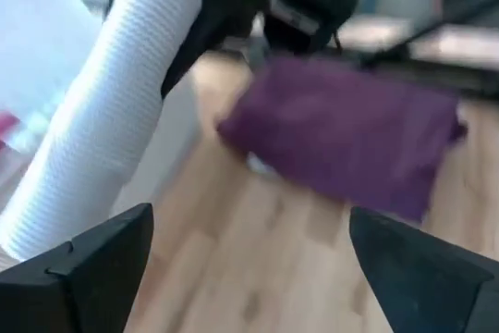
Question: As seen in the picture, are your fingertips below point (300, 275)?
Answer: no

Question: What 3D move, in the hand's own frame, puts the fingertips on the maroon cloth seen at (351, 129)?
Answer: right: 149 mm, down: 30 mm, forward: 290 mm

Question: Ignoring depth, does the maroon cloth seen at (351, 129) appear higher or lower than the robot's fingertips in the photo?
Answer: higher

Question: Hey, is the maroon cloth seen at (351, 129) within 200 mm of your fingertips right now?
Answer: no

